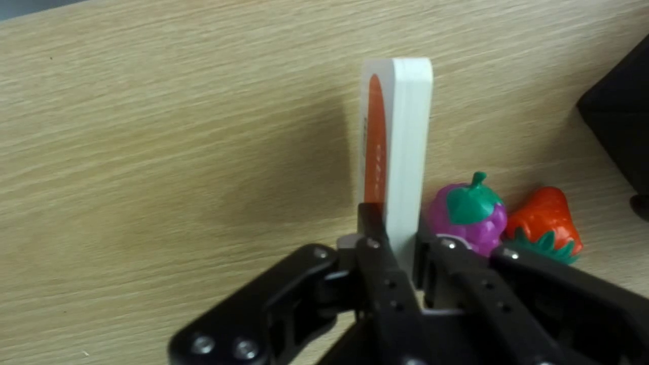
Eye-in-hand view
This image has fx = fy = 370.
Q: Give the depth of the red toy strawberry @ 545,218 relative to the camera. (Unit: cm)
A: 23.4 centimetres
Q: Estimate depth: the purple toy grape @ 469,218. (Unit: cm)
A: 21.9 centimetres
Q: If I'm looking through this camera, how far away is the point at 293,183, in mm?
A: 252 millimetres
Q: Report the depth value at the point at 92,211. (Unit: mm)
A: 250 millimetres
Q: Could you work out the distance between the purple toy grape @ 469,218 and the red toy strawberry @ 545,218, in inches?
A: 2.2 inches
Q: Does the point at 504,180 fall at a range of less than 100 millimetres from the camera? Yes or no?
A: No
